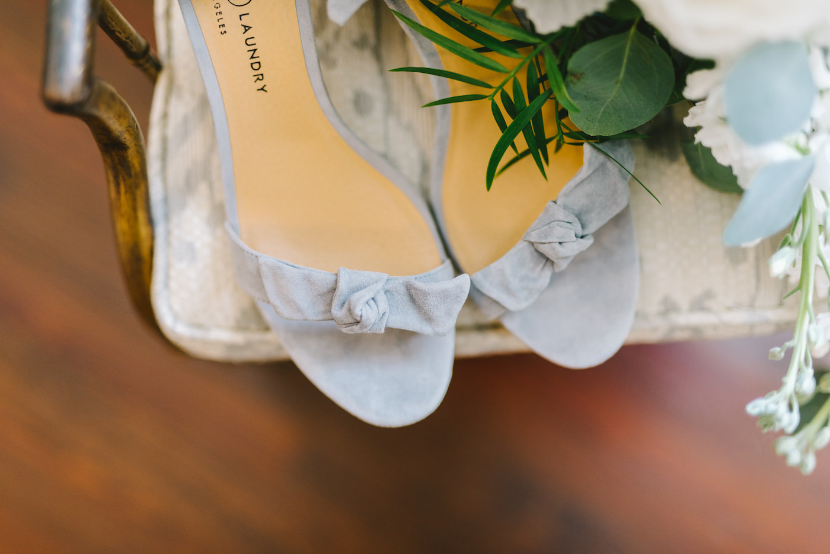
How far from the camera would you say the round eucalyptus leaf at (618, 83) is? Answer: 0.22 m
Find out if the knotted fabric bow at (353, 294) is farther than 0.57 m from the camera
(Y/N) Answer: N
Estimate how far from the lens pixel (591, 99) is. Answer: 0.22 m
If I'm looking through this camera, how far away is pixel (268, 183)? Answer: 0.33 m
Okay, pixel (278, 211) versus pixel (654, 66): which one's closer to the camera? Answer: pixel (654, 66)
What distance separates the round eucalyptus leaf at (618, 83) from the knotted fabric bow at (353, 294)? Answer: 0.14 m
